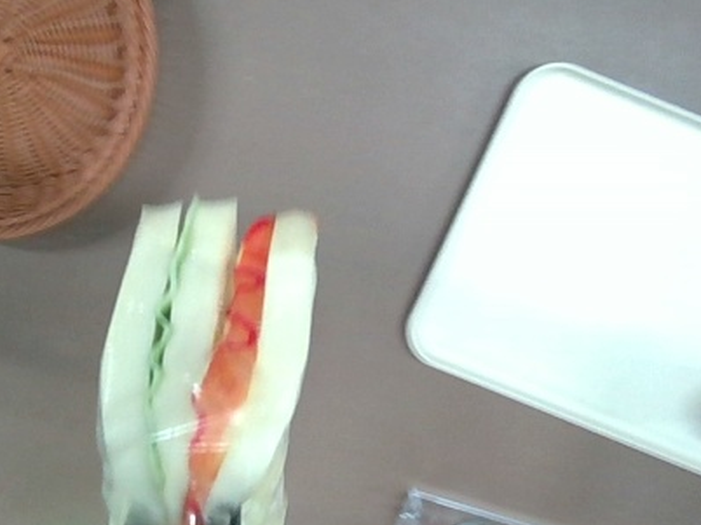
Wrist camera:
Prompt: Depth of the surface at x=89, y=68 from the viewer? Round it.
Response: 0.53m

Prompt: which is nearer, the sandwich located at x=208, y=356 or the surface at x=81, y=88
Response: the sandwich located at x=208, y=356

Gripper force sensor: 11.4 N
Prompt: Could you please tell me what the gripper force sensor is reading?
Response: 11.4 N

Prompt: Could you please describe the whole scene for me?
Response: A wrapped sandwich with green and orange-red fillings is in the lower left, above a plain grey-brown surface. Part of a brown basket is at the upper left, and a white tray extends past the right edge. A piece of something clear and shiny is just visible at the bottom.

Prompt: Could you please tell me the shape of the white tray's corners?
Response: Rounded

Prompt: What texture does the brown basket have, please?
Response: A woven, wicker-like texture

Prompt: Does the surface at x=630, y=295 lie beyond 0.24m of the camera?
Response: yep

